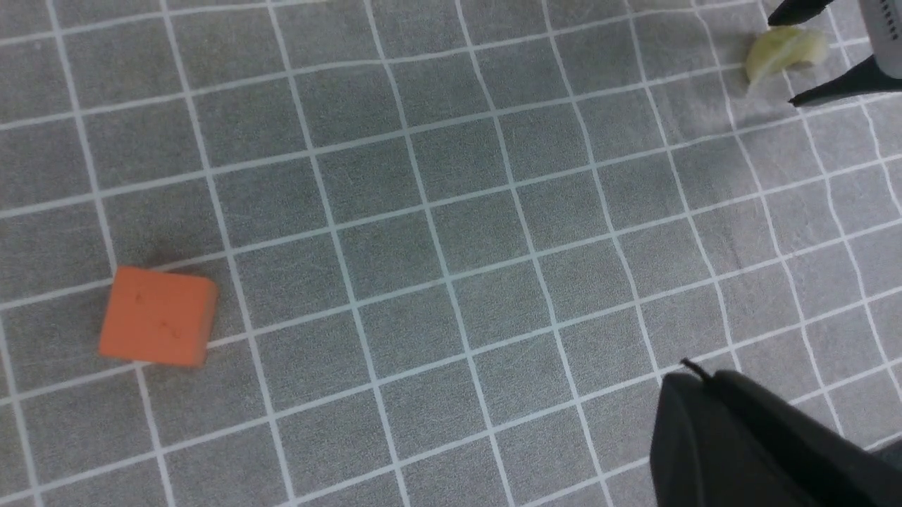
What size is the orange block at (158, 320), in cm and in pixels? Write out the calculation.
Real size ~ 3.6 cm
Endpoints: (152, 363), (165, 272)
Size in the image = sqrt((165 - 152)**2 + (363 - 272)**2) = 92 px
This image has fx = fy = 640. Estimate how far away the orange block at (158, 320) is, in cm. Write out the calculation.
Distance = focal length * real size / size in the image = 640 * 3.6 / 92 = 25.0 cm
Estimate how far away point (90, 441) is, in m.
0.272
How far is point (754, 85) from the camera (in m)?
0.400
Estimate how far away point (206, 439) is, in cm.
28.4
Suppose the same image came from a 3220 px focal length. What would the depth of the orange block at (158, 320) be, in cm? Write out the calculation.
Distance = focal length * real size / size in the image = 3220 * 3.6 / 92 = 126.0 cm
